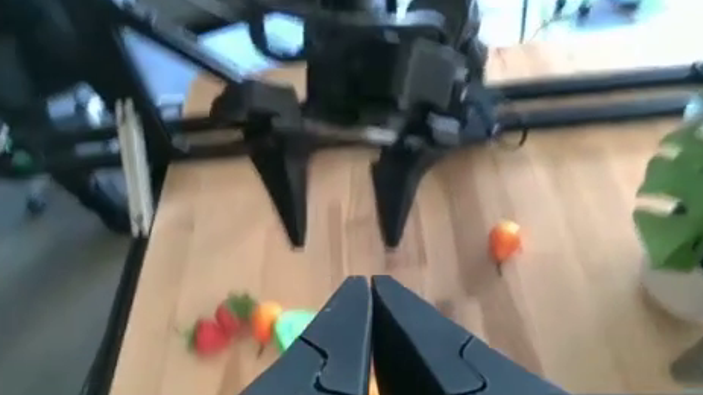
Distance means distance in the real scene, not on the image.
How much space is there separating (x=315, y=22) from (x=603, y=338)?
37.0cm

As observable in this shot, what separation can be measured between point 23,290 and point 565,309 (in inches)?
64.09

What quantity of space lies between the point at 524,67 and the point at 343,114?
17.97 inches

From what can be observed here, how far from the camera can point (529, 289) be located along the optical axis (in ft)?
1.59

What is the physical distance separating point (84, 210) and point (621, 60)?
166.7cm

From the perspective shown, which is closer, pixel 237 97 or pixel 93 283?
pixel 237 97

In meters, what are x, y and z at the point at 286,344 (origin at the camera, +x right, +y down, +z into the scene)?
(-0.059, 0.132, 0.439)

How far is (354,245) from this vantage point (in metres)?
0.53

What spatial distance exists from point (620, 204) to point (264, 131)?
0.42 meters

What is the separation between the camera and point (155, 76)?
0.56 metres

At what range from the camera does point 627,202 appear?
0.54 metres

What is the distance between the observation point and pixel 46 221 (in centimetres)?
167.2

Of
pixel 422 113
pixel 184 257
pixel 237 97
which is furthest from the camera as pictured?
pixel 184 257

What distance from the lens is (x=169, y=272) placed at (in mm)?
529

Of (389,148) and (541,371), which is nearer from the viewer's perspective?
(389,148)

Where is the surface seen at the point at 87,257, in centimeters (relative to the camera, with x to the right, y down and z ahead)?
(-86.6, 19.6, 155.6)

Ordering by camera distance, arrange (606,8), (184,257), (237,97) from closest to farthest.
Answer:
(237,97) → (184,257) → (606,8)

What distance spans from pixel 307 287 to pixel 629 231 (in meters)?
0.34

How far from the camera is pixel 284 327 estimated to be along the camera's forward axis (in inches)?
17.56

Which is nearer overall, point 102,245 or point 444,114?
point 444,114

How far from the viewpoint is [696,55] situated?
670mm

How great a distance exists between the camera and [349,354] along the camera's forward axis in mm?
68

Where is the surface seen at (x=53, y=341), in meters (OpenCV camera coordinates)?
(-0.872, 0.420, 1.378)
